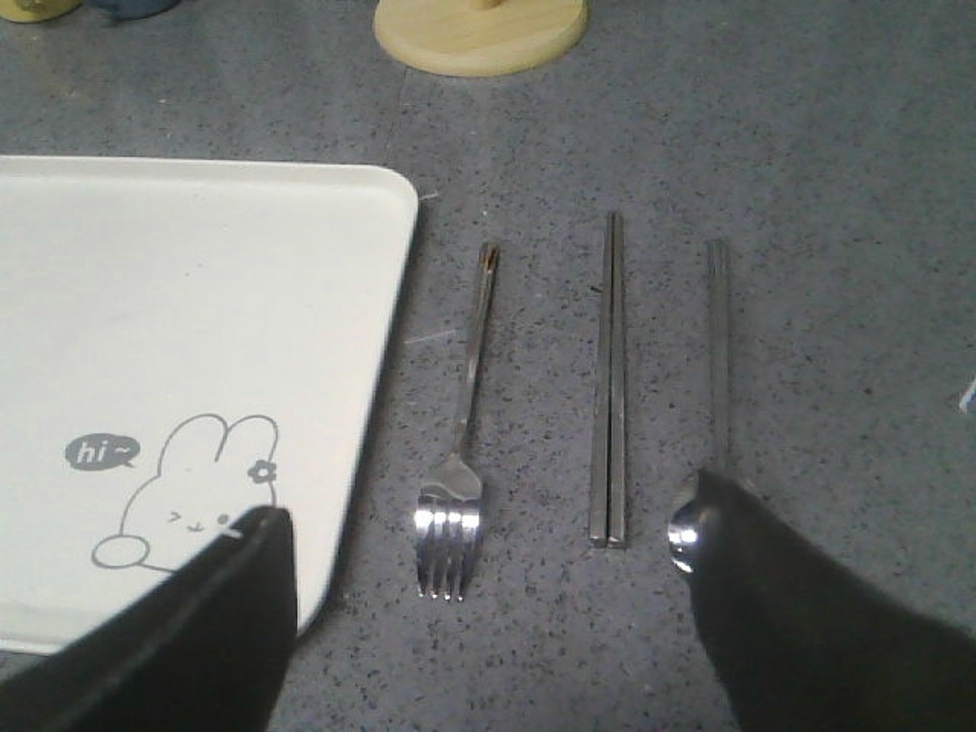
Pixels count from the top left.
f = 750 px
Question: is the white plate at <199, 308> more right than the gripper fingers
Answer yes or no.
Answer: no

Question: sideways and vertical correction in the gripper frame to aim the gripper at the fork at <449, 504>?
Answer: The gripper should go 1.7 cm left and 8.8 cm down.

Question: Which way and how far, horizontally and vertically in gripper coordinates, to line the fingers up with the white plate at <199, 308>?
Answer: It's 14.3 cm left and 4.0 cm down.

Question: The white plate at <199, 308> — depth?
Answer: The depth is 36.8 cm.

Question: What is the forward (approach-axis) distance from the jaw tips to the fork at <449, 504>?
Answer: 15.4 cm forward.

